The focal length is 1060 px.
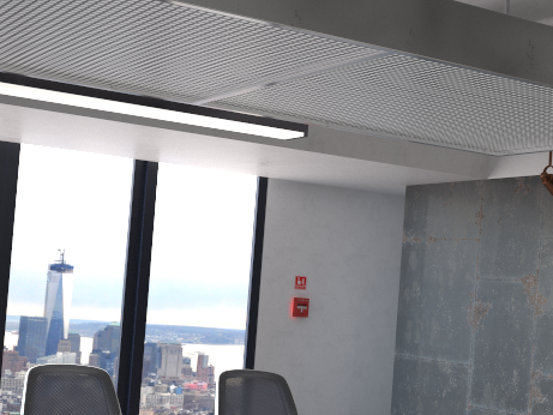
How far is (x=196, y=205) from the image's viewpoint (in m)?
8.96

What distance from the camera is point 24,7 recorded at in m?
3.05

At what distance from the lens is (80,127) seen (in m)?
6.98

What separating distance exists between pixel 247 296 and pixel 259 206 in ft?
2.59

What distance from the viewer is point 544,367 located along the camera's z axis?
7401 mm

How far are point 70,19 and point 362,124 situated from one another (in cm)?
178

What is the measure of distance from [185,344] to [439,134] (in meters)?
4.61

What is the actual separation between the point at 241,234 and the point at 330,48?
597 centimetres

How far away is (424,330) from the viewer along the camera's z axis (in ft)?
28.1

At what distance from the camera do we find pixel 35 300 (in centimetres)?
828

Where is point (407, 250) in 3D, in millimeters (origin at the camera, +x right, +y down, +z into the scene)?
(1091, 356, 8871)

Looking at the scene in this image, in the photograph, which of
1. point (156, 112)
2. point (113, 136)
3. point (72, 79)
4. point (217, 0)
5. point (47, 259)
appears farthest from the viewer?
point (47, 259)

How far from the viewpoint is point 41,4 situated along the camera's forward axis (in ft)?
9.85

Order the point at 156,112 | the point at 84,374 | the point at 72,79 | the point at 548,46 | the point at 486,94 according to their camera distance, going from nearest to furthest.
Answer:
1. the point at 548,46
2. the point at 486,94
3. the point at 72,79
4. the point at 84,374
5. the point at 156,112

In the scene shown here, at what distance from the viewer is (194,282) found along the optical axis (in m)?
8.93

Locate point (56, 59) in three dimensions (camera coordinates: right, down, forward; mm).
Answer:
(-767, -517, 3739)

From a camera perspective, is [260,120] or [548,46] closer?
[548,46]

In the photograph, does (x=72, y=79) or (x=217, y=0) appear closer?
(x=217, y=0)

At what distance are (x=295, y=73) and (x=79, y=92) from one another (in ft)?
6.65

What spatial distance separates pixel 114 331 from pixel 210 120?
3.38m

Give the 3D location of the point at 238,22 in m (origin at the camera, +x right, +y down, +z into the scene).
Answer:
(-0.11, -0.52, 3.04)

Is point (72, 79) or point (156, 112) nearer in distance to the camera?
point (72, 79)

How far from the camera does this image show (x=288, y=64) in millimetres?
3540
